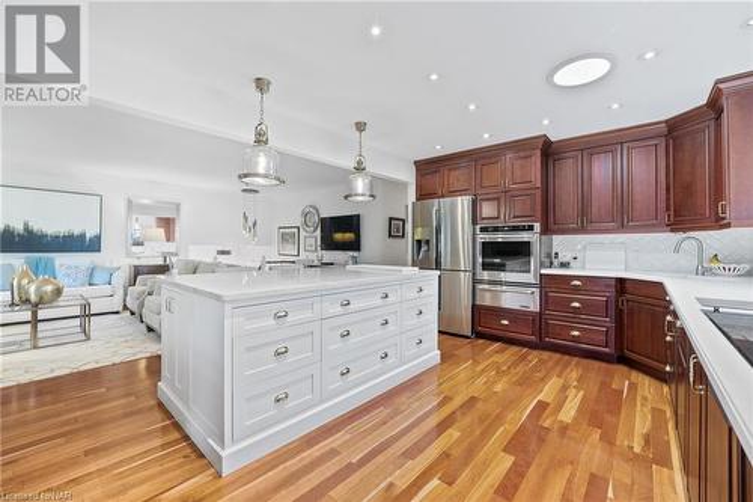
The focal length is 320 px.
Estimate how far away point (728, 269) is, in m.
2.791
